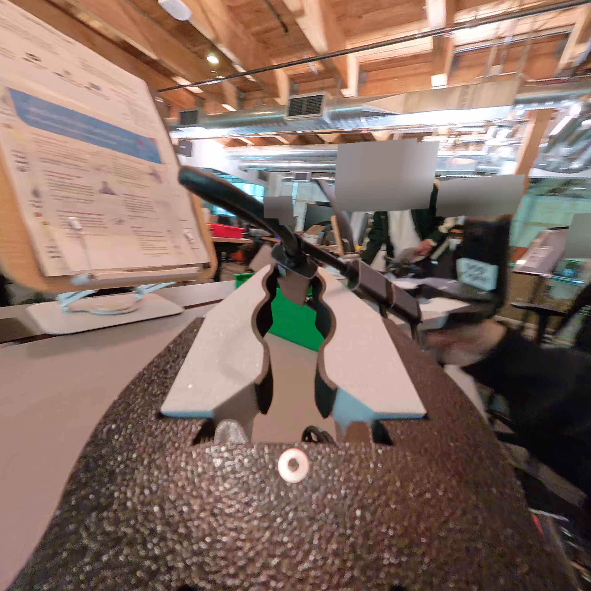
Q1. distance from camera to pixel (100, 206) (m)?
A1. 0.399

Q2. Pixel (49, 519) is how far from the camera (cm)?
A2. 16.9

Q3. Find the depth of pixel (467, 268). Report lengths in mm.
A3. 288

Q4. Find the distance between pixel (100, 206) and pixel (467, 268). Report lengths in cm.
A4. 53.8

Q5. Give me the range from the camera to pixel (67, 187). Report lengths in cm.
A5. 36.8

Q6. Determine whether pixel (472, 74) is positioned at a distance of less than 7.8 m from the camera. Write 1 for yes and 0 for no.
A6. 1

